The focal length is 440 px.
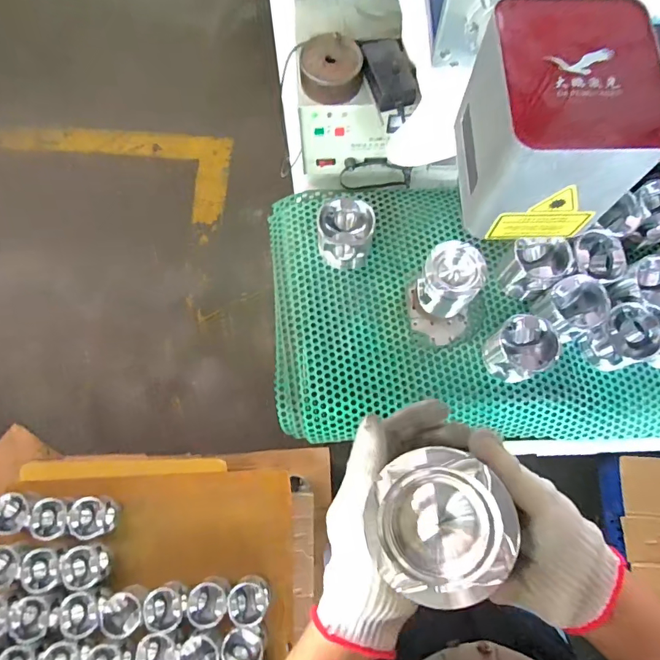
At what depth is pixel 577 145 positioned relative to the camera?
0.850ft

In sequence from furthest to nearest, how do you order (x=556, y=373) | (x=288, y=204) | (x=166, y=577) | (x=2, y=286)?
(x=2, y=286) → (x=166, y=577) → (x=288, y=204) → (x=556, y=373)

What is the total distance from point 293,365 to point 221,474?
0.53 metres

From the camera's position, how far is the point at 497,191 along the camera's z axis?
0.30 m

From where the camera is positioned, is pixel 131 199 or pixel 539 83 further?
pixel 131 199

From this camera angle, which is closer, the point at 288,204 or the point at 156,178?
the point at 288,204

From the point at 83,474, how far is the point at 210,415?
0.37 meters

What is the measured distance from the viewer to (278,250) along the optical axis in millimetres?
687

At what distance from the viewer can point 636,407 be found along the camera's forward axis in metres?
0.61

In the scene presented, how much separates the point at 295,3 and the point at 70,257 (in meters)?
1.18

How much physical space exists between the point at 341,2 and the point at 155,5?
1.67 metres

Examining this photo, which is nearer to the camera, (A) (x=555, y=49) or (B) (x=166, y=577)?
(A) (x=555, y=49)

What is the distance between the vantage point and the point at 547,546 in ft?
0.84

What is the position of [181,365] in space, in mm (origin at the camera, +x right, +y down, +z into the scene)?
(-451, 114, 1350)

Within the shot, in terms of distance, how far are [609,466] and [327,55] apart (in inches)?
47.51

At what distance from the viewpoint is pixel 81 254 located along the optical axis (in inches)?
58.71

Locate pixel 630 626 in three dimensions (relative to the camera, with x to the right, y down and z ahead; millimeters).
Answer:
(195, 192, 264)

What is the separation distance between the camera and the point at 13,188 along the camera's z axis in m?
1.51

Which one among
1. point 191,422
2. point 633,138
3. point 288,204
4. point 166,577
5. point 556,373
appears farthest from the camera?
point 191,422

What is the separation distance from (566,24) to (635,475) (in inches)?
47.01

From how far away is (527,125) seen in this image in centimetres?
25.9

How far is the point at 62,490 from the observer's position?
3.111 ft

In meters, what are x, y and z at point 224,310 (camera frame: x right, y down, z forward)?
(-0.334, -0.058, 1.419)
